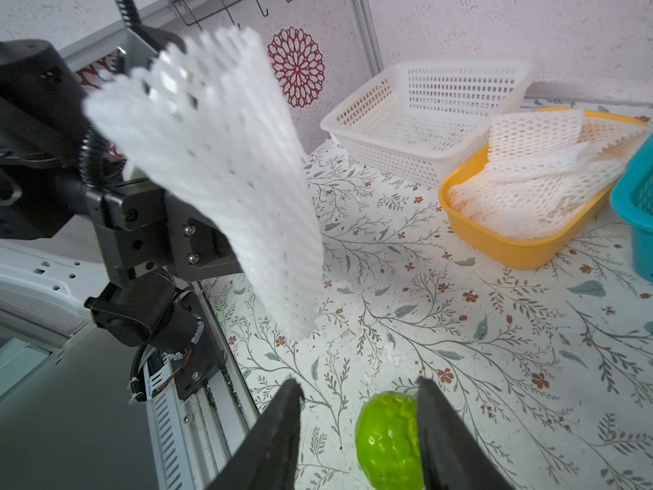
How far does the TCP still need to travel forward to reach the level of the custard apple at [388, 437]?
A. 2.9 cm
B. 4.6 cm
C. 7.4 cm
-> C.
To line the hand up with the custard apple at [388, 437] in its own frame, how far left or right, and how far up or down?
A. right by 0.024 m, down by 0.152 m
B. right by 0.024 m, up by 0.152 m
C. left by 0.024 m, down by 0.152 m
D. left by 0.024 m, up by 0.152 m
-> A.
